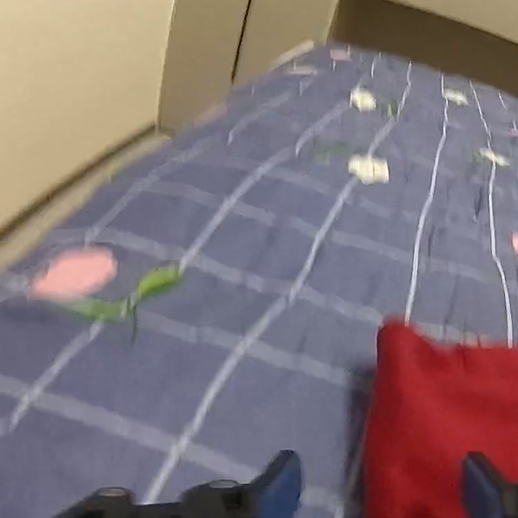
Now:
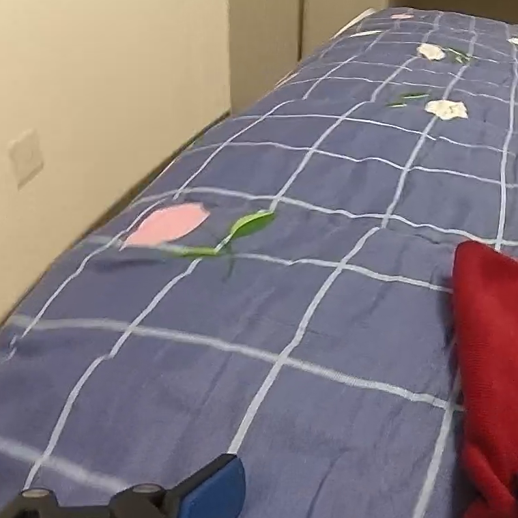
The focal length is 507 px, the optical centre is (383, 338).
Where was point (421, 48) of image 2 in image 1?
[353, 96]
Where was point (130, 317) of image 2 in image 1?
[32, 378]
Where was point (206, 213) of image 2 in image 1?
[114, 267]
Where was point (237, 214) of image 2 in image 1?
[145, 272]
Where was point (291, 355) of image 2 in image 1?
[191, 441]
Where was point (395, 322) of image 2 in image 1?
[295, 412]
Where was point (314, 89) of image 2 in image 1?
[239, 132]
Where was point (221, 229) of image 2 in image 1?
[128, 287]
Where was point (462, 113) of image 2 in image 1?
[384, 174]
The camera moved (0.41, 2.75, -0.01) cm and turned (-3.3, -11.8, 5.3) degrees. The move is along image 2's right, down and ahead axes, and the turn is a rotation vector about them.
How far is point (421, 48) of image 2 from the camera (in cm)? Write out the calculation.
In image 1: (353, 96)
Lens distortion: too large to triangulate
Depth ≈ 61.6 cm
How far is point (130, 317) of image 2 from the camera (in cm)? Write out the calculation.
In image 1: (32, 378)
Lens distortion: too large to triangulate
Depth ≈ 20.4 cm
